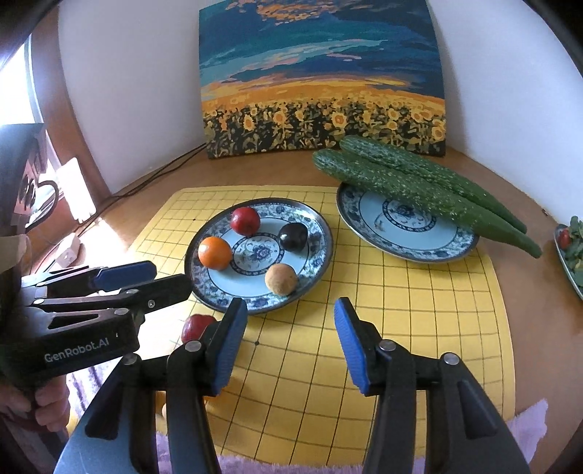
Question: If you crop this photo a little at a time from the top edge, which of the sunflower painting or the tan round fruit near 280,277 gets cut off first?
Answer: the sunflower painting

Question: When rendering a z-buffer whose values increase with distance from the camera, which has the larger value, the sunflower painting or the red apple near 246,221?
Answer: the sunflower painting

Question: Does the tan round fruit near 280,277 miss out on being the more distant of it and the sunflower painting from the lens?
Answer: yes

Question: Printing this photo line by line beginning at the top, would the sunflower painting start printing earlier than the tan round fruit near 280,277?
Answer: yes

